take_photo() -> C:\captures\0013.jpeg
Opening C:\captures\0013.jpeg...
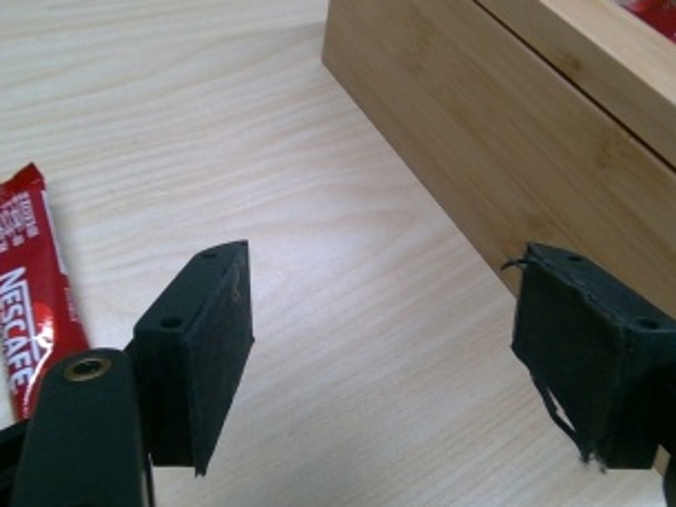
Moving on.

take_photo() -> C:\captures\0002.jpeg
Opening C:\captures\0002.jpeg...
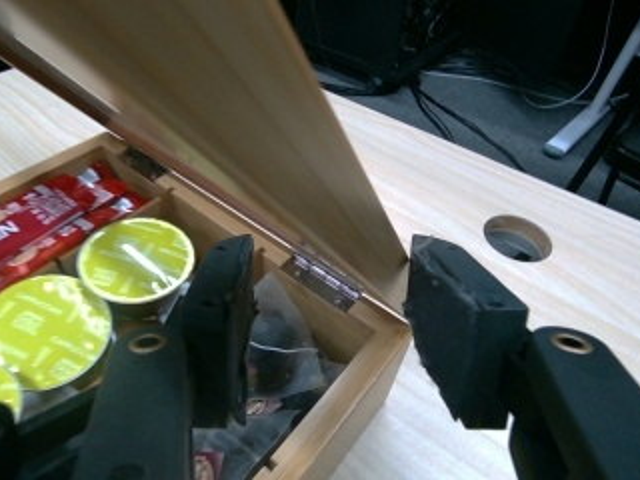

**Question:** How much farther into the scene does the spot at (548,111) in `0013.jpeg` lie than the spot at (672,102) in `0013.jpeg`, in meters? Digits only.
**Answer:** 0.029

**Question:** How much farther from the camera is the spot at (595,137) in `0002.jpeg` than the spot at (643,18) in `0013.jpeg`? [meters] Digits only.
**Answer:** 1.534

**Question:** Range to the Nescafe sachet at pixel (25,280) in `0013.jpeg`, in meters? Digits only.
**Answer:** 0.145

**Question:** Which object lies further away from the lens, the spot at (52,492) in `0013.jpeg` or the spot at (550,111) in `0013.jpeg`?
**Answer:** spot at (550,111) in `0013.jpeg`

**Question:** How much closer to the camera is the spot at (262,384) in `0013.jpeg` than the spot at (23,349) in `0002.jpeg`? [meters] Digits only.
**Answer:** 0.023

